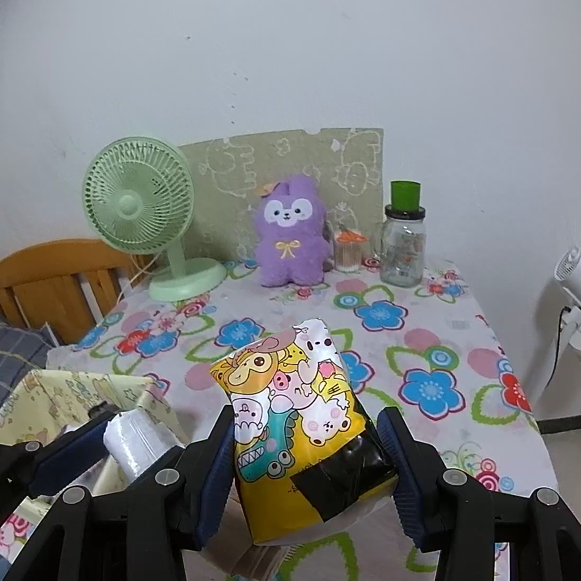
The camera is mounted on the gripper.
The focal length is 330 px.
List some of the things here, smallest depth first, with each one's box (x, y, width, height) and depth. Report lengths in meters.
- white plastic roll: [103, 408, 80, 75], 0.118 m
- green desk fan: [83, 137, 143, 165], 0.441 m
- glass jar: [380, 205, 46, 82], 0.533 m
- purple plush toy: [253, 174, 77, 113], 0.577 m
- small orange-topped container: [333, 228, 35, 45], 0.608 m
- beige patterned board: [181, 128, 202, 133], 0.631 m

